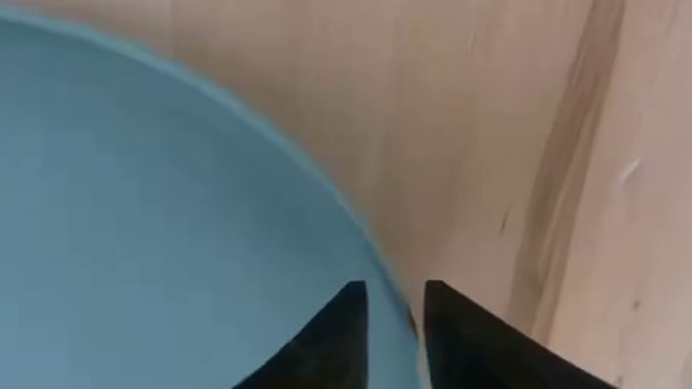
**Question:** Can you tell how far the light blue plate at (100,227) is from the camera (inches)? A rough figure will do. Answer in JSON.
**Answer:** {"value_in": 5}

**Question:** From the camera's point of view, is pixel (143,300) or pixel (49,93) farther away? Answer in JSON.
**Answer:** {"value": "pixel (143,300)"}

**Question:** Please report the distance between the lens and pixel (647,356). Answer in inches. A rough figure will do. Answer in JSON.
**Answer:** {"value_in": 5}

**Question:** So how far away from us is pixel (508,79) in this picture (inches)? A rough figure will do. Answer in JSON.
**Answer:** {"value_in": 4}

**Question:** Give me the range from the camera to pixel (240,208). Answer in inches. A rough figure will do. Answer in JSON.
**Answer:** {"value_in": 4}

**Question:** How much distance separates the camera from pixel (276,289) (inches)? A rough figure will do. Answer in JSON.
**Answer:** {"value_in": 5}

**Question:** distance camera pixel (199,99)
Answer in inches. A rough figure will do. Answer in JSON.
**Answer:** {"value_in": 4}

